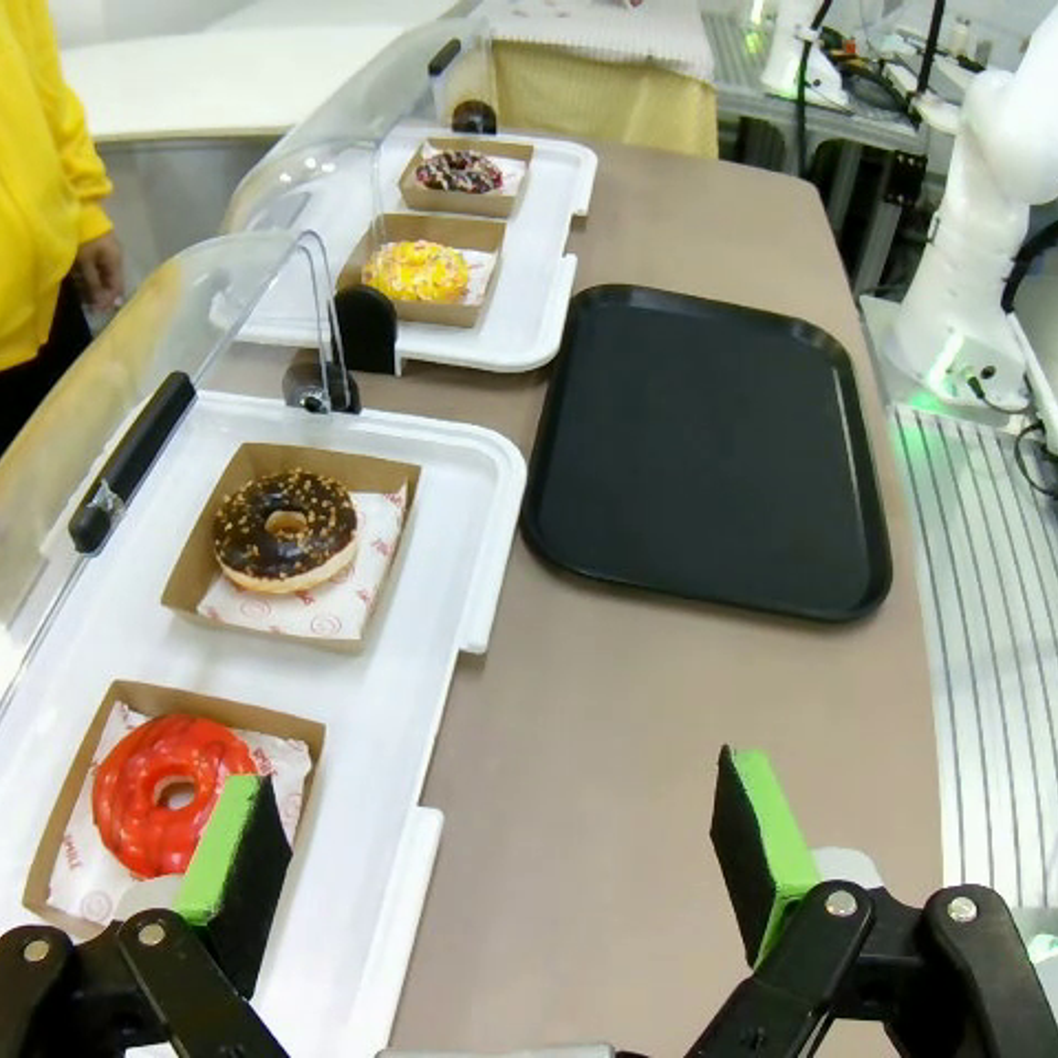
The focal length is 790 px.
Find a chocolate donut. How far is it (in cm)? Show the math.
Location: (287, 530)
Edge pixels: (214, 531), (355, 531)
Size in pixels = 355 - 214 = 141 px
Physical size ≈ 9.2 cm
Depth = focal length * physical size / size in pixels = 790 * 9.2 / 141 = 51.5 cm
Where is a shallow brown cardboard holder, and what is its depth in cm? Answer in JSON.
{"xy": [150, 699], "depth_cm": 42.8}
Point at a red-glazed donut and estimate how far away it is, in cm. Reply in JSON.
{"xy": [175, 750], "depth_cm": 39.5}
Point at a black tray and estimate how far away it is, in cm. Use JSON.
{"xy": [704, 461], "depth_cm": 58.0}
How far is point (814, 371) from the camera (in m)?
0.65
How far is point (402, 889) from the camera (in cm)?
36.5
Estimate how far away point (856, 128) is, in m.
1.62
